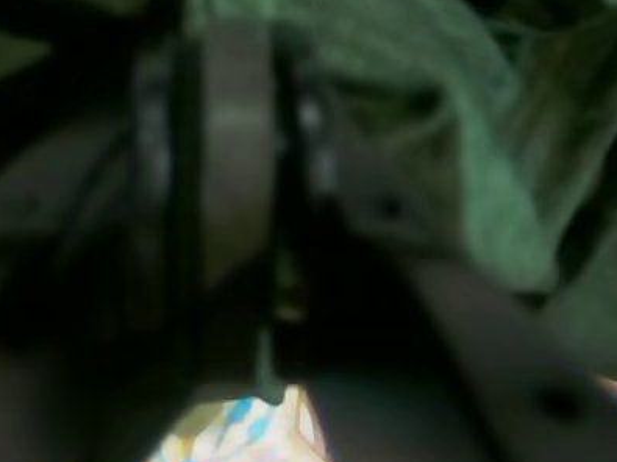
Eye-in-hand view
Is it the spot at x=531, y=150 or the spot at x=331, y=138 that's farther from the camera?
The spot at x=531, y=150.
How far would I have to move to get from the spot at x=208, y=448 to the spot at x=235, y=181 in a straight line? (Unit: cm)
~12.6 centimeters.
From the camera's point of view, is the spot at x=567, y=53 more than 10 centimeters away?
Yes.
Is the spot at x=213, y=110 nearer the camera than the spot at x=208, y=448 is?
Yes.
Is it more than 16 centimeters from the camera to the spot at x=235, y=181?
No.
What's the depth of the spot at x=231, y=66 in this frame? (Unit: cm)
~9.8 centimeters.
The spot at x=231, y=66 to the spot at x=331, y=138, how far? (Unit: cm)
~1.5 centimeters.
